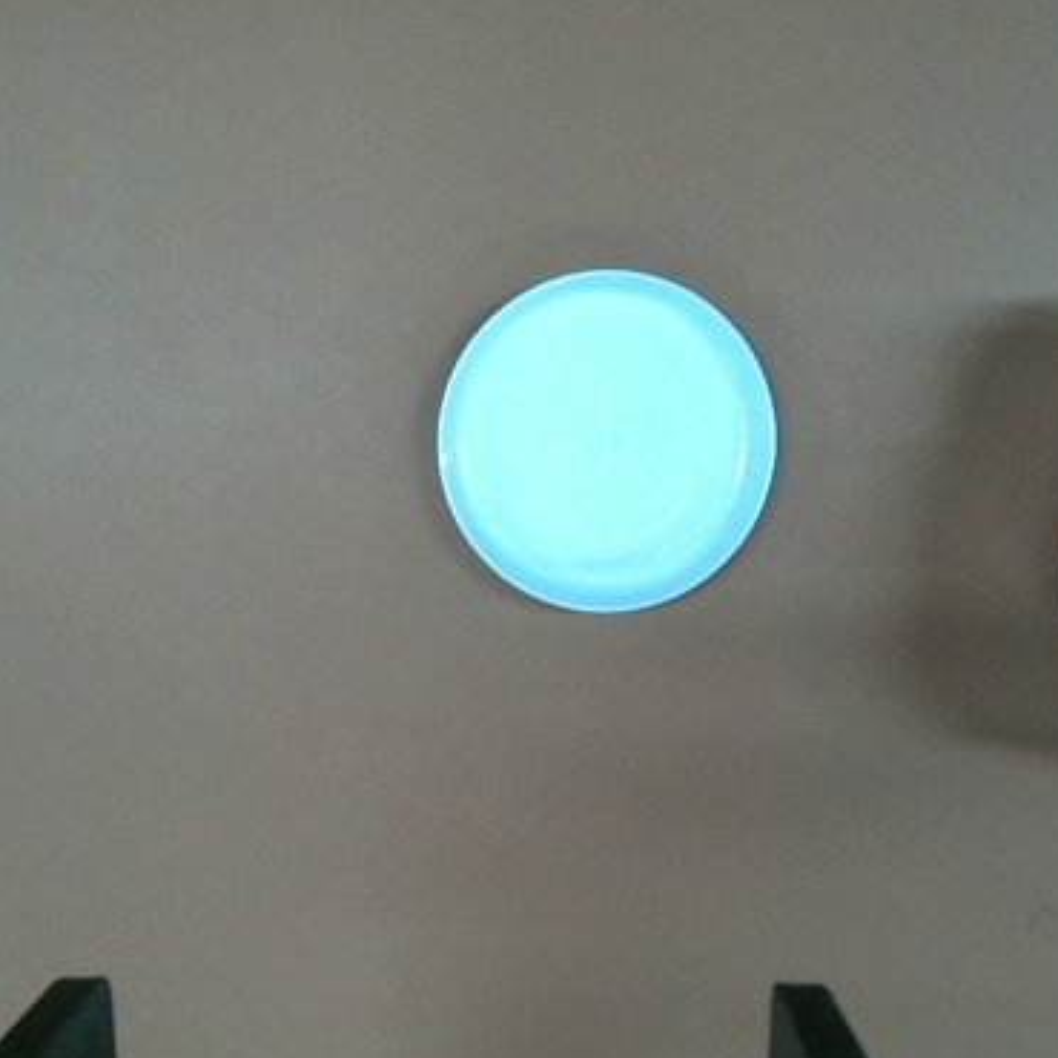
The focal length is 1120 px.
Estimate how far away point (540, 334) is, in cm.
61.2
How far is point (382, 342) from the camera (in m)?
0.619
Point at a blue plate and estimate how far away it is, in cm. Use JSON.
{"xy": [606, 420], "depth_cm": 62.1}
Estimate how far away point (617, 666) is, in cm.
64.5
